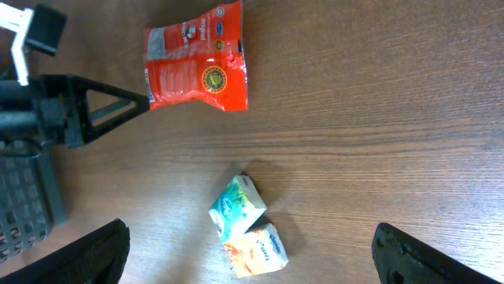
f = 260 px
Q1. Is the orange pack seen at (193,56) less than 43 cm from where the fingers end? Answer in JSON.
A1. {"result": true}

